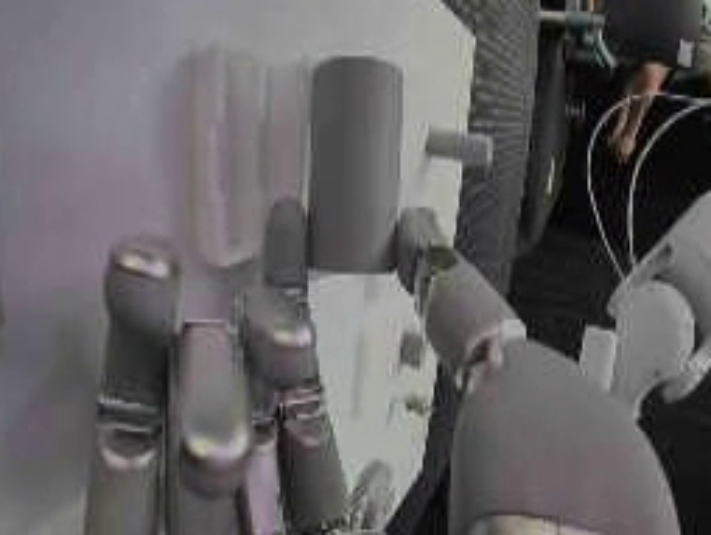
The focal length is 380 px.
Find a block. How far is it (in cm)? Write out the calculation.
Position in the image: (354, 161)
Edges: (312, 164), (399, 166)
Span in the image = √((399 - 312)² + (166 - 164)²) = 87 px
Actual span ≈ 3.1 cm
Distance from the camera = focal length × actual span / span in the image = 380 × 3.1 / 87 = 13.5 cm
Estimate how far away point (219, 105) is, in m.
0.101
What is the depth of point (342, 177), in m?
0.127
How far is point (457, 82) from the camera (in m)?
0.268
